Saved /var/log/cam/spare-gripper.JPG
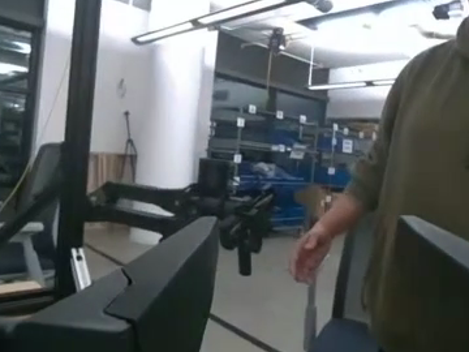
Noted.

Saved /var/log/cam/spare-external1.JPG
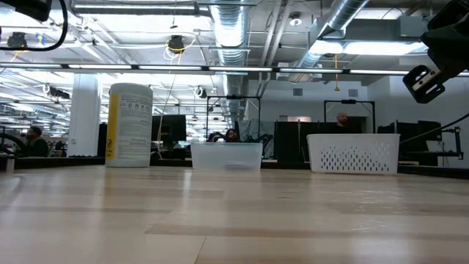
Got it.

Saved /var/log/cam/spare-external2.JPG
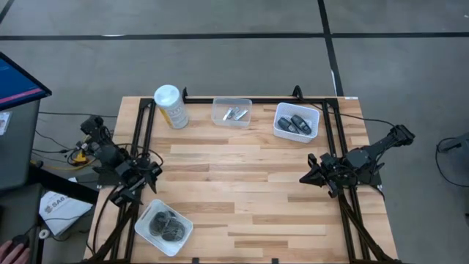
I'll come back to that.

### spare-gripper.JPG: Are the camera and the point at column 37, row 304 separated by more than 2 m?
no

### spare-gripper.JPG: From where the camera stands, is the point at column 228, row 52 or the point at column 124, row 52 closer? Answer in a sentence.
Comparing how far the point at column 228, row 52 and the point at column 124, row 52 are from the camera, the nearer is the point at column 124, row 52.

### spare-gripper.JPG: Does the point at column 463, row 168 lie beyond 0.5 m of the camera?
yes

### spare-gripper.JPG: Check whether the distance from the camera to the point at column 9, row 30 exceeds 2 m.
yes

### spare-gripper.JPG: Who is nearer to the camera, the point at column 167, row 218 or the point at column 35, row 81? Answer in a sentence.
Of the point at column 167, row 218 and the point at column 35, row 81, the shallower in depth is the point at column 167, row 218.

